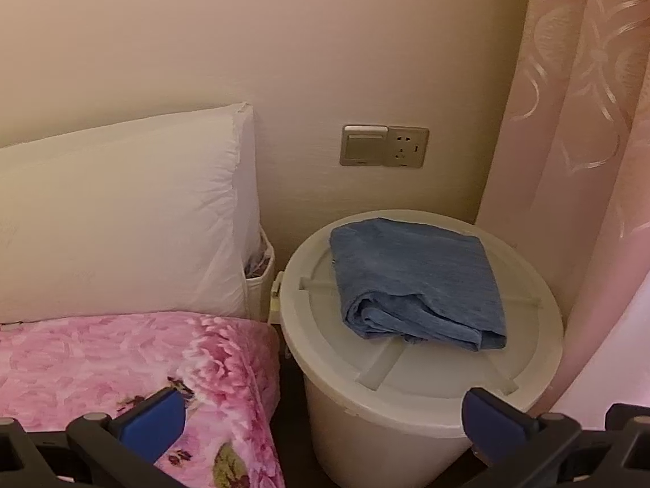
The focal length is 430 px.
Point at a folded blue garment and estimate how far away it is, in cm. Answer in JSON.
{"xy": [415, 281], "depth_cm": 64.4}
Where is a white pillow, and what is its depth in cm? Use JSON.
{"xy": [65, 221], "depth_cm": 59.0}
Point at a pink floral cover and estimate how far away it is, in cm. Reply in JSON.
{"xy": [48, 380], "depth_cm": 58.9}
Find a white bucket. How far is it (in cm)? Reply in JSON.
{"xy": [424, 380], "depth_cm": 63.4}
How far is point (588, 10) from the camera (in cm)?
45.8
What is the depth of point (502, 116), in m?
0.832
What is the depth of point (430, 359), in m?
0.661
